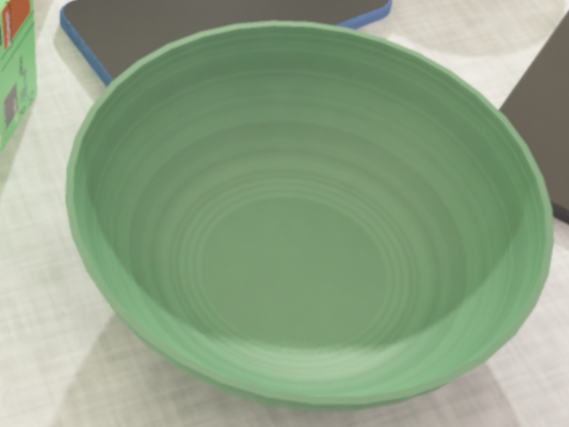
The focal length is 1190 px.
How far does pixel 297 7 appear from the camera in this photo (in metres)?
0.607

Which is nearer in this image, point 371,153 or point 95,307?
point 95,307

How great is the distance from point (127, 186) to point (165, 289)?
0.153ft

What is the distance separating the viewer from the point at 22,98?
1.765 feet

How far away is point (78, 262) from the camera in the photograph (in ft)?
1.644

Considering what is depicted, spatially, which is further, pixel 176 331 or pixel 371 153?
pixel 371 153

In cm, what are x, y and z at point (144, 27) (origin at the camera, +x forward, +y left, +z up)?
(58.3, 6.8, 9.1)

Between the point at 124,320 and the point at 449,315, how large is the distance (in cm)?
14.0

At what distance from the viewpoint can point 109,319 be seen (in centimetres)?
48.6

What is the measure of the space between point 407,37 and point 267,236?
157 mm

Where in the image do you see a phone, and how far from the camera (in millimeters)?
(206, 4), 600 millimeters

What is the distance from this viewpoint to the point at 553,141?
570 mm

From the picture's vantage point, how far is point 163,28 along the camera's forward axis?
584mm

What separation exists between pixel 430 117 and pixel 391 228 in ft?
0.169

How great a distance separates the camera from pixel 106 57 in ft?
1.861

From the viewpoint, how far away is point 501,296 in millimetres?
474

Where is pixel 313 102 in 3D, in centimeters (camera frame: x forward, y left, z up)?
(53.9, -1.3, 5.0)

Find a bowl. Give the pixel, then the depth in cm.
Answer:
(308, 215), 52.8 cm
